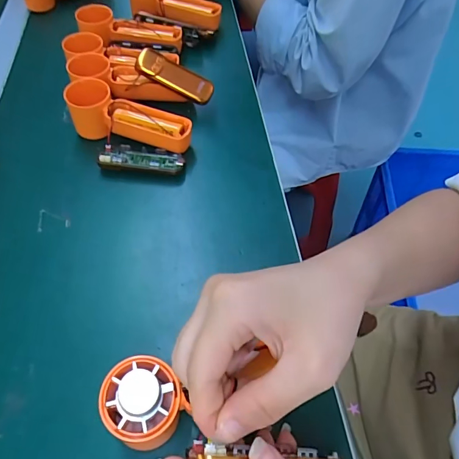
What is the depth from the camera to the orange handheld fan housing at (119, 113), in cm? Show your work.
Edge pixels: (66, 105), (192, 124)
True size parallel to the image plane ≈ 12.8 cm
Size in pixels = √((192 − 66)² + (124 − 105)²) = 127 px
Focal length ≈ 390 px
Distance from the camera = focal length × true size / size in pixels = 390 × 12.8 / 127 = 39.3 cm
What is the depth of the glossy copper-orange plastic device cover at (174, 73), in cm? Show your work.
Edge pixels: (138, 56), (211, 97)
True size parallel to the image plane ≈ 8.6 cm
Size in pixels = √((211 − 138)² + (97 − 56)²) = 84 px
Distance from the camera = focal length × true size / size in pixels = 390 × 8.6 / 84 = 39.9 cm
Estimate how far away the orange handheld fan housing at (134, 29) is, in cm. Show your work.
Edge pixels: (75, 16), (182, 48)
True size parallel to the image plane ≈ 13.3 cm
Size in pixels = √((182 − 75)² + (48 − 16)²) = 112 px
Distance from the camera = focal length × true size / size in pixels = 390 × 13.3 / 112 = 46.3 cm
